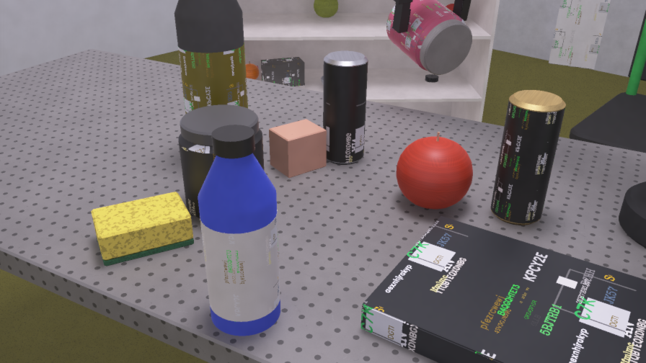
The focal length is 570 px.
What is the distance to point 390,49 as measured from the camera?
6.643 feet

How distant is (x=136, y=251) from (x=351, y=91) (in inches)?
11.92

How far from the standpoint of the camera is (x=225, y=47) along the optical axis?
63.9 cm

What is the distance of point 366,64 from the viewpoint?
678 mm

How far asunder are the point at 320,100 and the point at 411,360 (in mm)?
568

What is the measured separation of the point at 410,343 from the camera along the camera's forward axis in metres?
0.444

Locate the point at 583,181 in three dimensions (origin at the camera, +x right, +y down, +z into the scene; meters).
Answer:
(0.314, 0.000, 0.693)

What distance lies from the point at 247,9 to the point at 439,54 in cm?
125.1

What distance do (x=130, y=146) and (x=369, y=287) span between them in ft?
1.380

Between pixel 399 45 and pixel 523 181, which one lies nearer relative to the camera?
pixel 523 181

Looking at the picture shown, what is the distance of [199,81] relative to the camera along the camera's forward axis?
0.652 metres

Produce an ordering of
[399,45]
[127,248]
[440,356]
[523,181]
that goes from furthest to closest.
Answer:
[399,45] → [523,181] → [127,248] → [440,356]

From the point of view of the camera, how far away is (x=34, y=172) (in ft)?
2.311

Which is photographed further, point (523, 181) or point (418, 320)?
point (523, 181)

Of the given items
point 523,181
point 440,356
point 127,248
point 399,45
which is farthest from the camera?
point 399,45

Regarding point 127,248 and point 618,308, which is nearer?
point 618,308

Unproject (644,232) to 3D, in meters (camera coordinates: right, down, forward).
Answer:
(0.315, 0.050, 0.564)

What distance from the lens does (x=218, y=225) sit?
1.350ft

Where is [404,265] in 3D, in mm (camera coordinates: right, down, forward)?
(71, 73, 501)

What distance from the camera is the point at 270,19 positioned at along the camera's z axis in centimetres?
186.2

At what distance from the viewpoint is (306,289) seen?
510 mm

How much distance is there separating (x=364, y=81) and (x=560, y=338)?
1.224 ft

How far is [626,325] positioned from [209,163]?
1.271 feet
